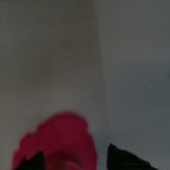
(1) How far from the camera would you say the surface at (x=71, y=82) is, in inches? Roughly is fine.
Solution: 10 inches.
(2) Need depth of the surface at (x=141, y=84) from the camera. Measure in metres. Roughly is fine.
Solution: 0.25 metres.
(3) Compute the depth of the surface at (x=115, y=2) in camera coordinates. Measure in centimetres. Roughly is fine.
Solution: 25 centimetres.
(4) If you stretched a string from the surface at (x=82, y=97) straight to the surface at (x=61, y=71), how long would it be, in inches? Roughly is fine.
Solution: 1 inch.
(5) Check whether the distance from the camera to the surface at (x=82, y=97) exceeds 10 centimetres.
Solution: Yes.
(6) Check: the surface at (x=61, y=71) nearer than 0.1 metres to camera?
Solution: No.
